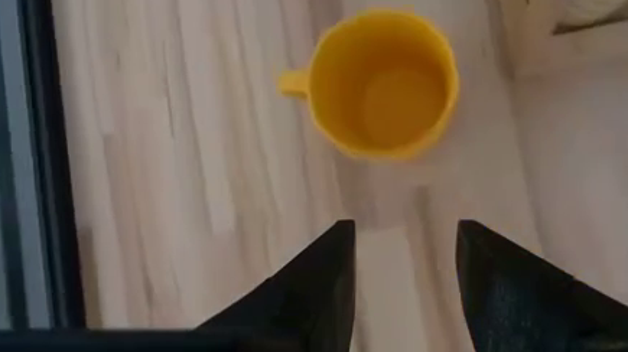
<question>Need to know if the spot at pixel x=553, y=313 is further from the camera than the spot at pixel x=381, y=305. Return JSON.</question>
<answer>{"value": false}</answer>
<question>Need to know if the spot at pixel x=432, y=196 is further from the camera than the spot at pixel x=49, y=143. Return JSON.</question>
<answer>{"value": false}</answer>
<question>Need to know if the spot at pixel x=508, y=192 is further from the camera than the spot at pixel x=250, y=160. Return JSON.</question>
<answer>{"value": false}</answer>
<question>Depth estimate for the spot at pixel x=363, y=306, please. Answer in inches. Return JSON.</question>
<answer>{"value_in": 14}</answer>
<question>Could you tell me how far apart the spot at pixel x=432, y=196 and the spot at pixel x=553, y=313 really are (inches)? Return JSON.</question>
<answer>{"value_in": 11}</answer>
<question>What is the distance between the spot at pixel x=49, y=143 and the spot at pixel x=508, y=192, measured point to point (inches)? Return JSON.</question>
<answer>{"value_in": 16}</answer>
